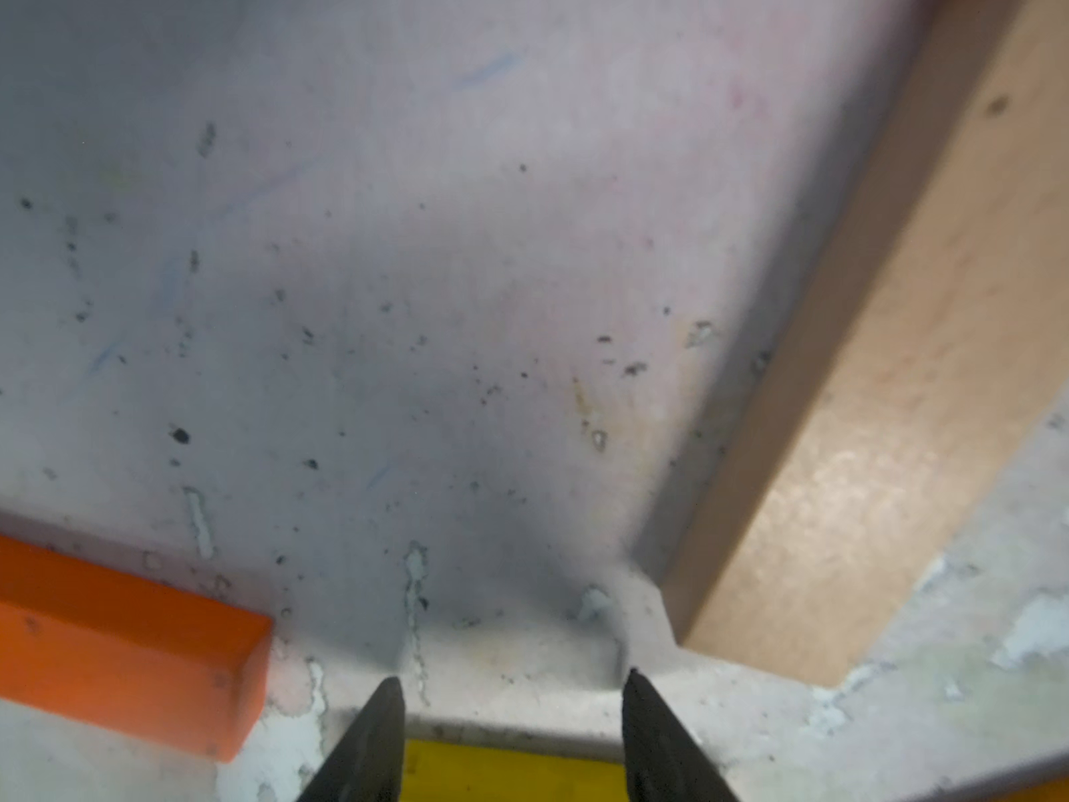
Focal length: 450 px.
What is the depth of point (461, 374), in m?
0.074
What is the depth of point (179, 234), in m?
0.069
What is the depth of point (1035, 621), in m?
0.084
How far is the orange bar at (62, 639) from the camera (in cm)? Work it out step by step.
True size ≈ 3.1 cm
Edge pixels: (42, 710), (86, 562)
Size in the image = √((86 − 42)² + (710 − 562)²) = 154 px
Distance from the camera = focal length × true size ÷ size in the image = 450 × 3.1 ÷ 154 = 9.1 cm
